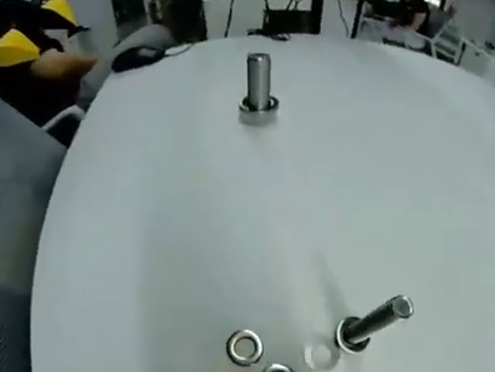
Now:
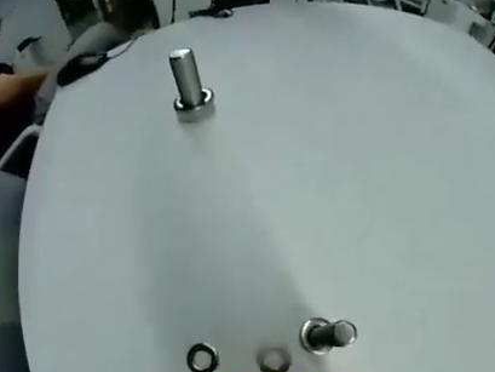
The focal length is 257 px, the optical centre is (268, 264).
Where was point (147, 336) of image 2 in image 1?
[181, 316]
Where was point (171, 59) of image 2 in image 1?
[249, 60]
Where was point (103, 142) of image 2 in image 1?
[158, 126]
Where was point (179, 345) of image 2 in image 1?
[217, 331]
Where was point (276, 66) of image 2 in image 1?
[331, 91]
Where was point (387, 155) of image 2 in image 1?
[429, 185]
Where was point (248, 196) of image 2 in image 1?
[305, 199]
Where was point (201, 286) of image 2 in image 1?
[251, 273]
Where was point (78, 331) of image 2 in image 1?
[98, 300]
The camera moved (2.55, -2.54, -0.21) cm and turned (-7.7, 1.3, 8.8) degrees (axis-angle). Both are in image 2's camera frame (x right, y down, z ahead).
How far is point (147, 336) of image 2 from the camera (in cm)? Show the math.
In image 1: (181, 316)
Lens distortion: too large to triangulate
Depth ~ 13.8 cm
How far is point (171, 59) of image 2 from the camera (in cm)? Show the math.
In image 1: (249, 60)
Lens distortion: too large to triangulate
Depth ~ 13.2 cm
